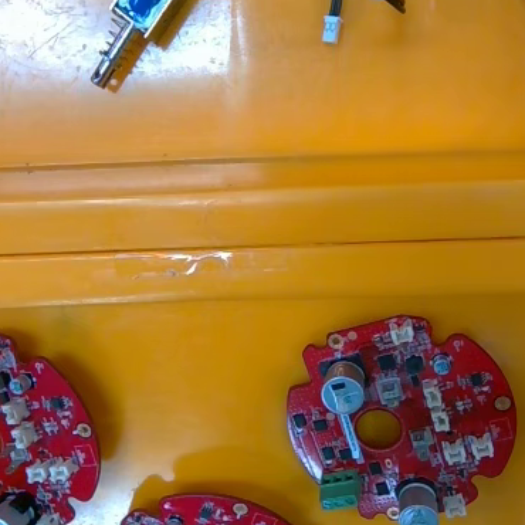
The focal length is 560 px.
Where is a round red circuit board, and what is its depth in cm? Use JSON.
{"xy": [451, 412], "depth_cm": 21.9}
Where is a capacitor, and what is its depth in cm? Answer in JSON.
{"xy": [419, 510], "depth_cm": 22.0}
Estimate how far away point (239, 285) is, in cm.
15.3
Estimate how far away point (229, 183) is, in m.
0.161
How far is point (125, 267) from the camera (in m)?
0.152
